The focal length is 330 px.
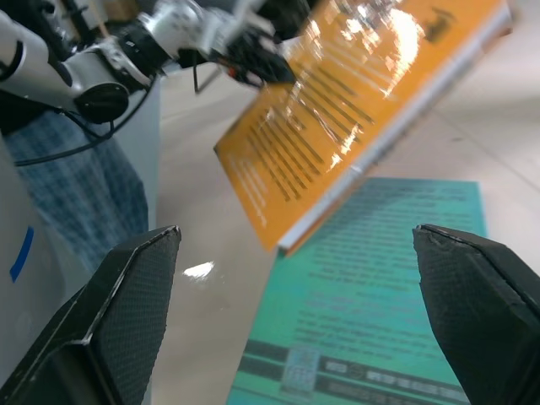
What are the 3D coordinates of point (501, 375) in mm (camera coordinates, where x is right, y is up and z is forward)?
(45, -33, 63)

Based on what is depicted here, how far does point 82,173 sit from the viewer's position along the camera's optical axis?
2.461ft

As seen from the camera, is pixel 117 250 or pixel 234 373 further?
pixel 234 373

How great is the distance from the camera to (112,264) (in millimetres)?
72

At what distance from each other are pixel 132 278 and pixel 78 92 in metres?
0.359

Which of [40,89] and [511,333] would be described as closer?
[511,333]

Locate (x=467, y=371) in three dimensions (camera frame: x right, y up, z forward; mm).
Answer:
(45, -38, 73)

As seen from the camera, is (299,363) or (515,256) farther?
(299,363)

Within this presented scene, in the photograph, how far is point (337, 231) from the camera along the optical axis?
0.262m

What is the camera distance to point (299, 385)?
0.193 m

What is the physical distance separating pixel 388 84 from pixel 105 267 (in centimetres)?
22.7

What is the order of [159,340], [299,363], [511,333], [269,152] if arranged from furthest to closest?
[269,152] > [299,363] > [159,340] > [511,333]

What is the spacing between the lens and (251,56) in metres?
0.311

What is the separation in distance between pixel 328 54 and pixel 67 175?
26.22 inches

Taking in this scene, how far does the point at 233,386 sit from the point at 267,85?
0.255m

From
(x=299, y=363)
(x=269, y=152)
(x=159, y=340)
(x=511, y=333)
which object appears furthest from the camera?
(x=269, y=152)

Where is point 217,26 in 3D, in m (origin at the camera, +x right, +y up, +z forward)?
(-0.047, 0.172, 0.324)

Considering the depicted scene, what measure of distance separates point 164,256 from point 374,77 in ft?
0.708

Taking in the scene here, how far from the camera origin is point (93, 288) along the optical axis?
0.066m

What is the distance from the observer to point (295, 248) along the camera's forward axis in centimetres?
27.1

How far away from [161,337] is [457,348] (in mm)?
72

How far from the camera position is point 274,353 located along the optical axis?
0.209 m

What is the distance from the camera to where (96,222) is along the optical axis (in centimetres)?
81.5
